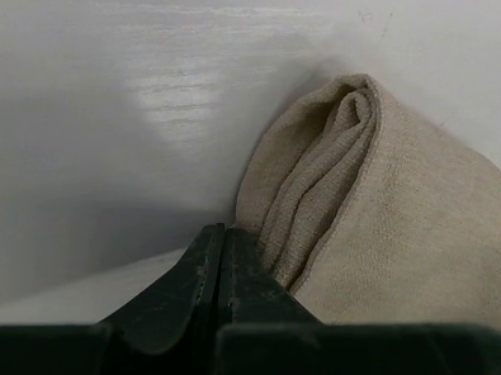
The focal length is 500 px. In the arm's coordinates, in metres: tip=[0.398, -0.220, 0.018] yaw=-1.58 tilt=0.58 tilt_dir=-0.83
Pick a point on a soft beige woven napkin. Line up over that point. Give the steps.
Soft beige woven napkin: pixel (383, 221)
Where the gripper would land: (224, 233)
Error right in the picture: about 0.035 m
Error up in the picture: about 0.010 m
Picture right, in the arm's axes = (cos(yaw), sin(yaw)) = (cos(-1.58), sin(-1.58)) = (-0.009, -1.000)
Picture up, in the arm's axes = (-sin(yaw), cos(yaw)) = (1.000, -0.009)
Move = error right * picture right + error up * picture up = 0.035 * (-0.009, -1.000) + 0.010 * (1.000, -0.009) = (0.010, -0.035) m
New position = tip + move = (0.398, -0.220) + (0.010, -0.035) = (0.408, -0.255) m
Length of the move = sqrt(0.010^2 + (-0.035)^2) = 0.036 m
Lined up to begin with (within 0.02 m)? 0.036 >= 0.02, so no
